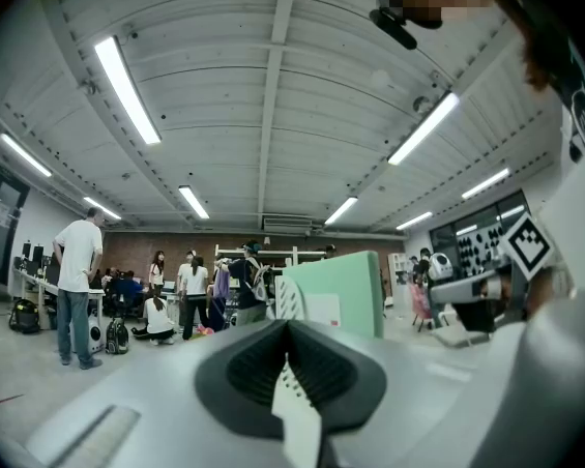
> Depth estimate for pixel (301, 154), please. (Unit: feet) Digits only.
7.2
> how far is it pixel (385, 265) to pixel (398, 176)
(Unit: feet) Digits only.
9.8
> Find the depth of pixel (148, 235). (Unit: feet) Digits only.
11.9
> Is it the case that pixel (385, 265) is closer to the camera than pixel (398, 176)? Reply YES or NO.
NO
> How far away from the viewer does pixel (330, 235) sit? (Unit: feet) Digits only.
14.6
